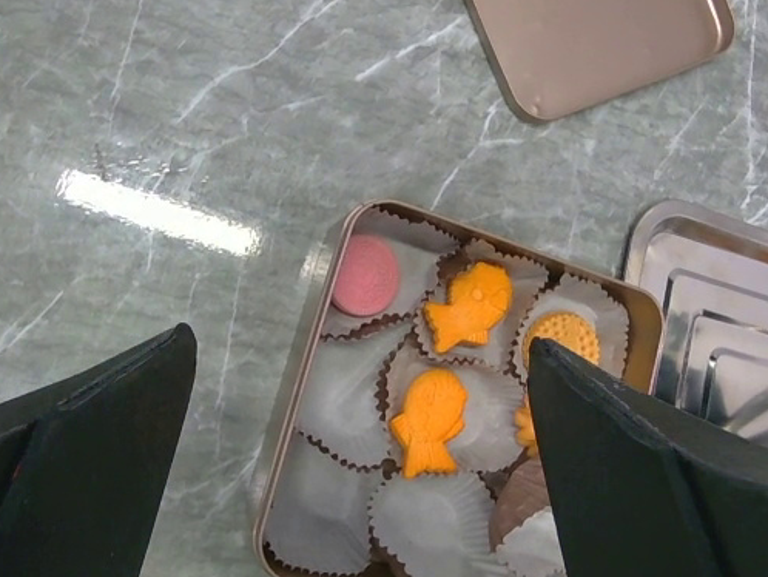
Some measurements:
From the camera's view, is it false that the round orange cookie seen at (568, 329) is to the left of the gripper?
yes
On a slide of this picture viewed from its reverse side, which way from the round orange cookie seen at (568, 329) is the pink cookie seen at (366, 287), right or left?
right
